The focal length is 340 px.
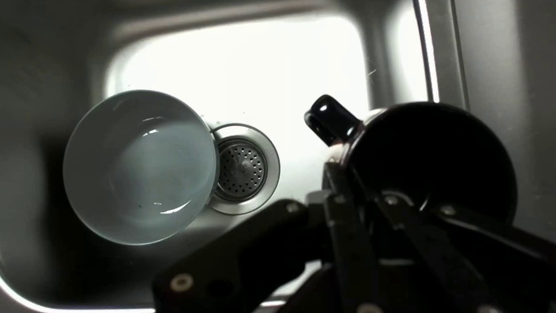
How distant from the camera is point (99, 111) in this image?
407 millimetres

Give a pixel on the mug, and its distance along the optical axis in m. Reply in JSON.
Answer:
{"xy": [434, 158], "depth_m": 0.194}

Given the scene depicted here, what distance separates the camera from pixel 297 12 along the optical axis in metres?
0.45

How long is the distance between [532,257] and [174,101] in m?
0.37

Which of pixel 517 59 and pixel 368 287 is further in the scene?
pixel 517 59

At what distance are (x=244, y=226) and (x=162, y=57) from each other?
415 millimetres

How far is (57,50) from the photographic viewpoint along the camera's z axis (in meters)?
0.42

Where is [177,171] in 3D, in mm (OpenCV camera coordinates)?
(-132, 20, 449)

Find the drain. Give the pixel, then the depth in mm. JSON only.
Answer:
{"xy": [241, 169], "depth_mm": 445}

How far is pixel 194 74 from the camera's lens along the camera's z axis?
0.46m

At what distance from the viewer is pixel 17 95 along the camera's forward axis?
375mm

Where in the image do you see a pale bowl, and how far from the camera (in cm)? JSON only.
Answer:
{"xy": [141, 172], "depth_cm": 45.3}

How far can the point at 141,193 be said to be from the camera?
1.477 ft

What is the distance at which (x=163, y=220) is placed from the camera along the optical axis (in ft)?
1.40

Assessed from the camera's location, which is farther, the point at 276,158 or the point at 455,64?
the point at 276,158

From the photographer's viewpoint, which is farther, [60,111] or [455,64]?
[60,111]

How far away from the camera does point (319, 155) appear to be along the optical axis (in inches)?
17.10

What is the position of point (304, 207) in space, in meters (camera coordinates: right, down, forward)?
(0.009, 0.018, 0.122)

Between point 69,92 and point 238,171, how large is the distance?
0.24 meters

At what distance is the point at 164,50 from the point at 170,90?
0.06 meters
